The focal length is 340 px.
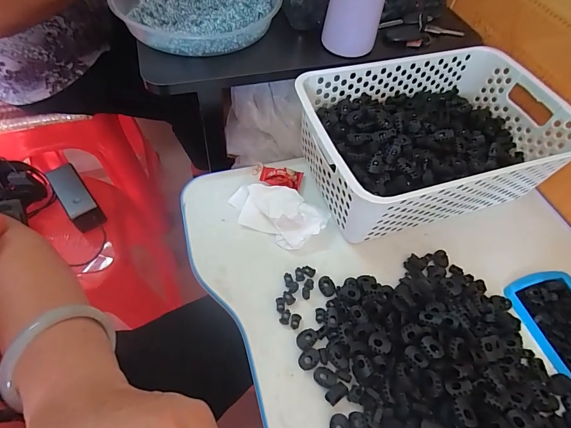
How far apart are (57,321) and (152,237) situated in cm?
77.1

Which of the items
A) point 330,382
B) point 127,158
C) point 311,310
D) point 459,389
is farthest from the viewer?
point 127,158

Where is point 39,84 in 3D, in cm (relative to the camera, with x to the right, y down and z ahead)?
(-49.4, -25.9, 67.3)

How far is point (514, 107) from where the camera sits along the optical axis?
1.620ft

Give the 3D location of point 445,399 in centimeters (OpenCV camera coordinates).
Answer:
(13.6, 15.8, 29.3)

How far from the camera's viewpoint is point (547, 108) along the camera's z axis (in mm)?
453

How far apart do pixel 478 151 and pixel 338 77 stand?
0.207m

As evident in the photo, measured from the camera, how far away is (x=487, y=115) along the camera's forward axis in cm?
49.1

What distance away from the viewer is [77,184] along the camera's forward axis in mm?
611

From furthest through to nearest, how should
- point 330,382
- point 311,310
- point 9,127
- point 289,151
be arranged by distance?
point 9,127, point 289,151, point 311,310, point 330,382

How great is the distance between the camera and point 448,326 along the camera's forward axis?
334 millimetres

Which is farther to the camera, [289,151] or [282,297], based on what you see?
[289,151]

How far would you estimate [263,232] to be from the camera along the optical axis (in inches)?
16.66

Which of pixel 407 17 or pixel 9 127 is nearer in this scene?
pixel 407 17

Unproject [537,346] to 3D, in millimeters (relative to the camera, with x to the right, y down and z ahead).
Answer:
(267, 140, 368)

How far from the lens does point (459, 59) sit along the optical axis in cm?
50.0

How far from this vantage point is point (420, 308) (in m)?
0.353

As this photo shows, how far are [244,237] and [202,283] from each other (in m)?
0.076

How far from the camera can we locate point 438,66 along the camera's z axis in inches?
19.40

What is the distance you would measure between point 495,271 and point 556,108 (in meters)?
0.222

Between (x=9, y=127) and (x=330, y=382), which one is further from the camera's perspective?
(x=9, y=127)

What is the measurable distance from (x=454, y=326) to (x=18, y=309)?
37.4 centimetres

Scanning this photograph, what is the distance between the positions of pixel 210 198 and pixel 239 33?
0.221 meters
